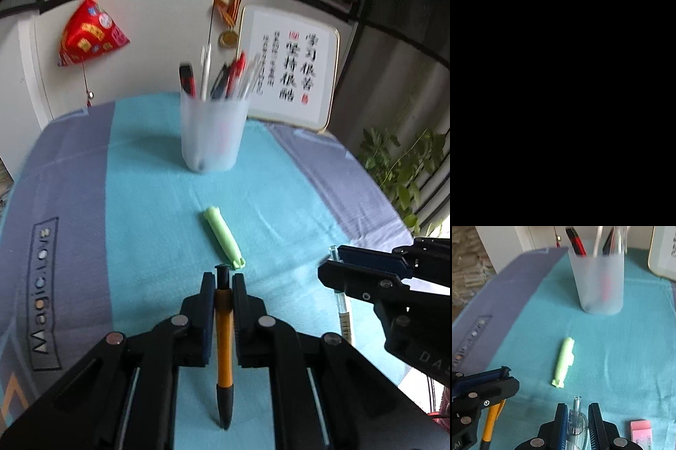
In this picture, how far from the camera is the desk at (639, 364)? Tell me briefly.

Depth: 0.188 metres.

how far apart the pen cup at (598, 284) and the desk at (639, 364)
Tell me briefly.

approx 0.110 metres

What's the z-distance of the spot at (615, 361) from the camera? Answer in a sentence.

It's 0.199 metres away.

how far away is the green highlighter at (564, 362) from the camera in this shot
Tell me briefly.

Around 0.205 metres.

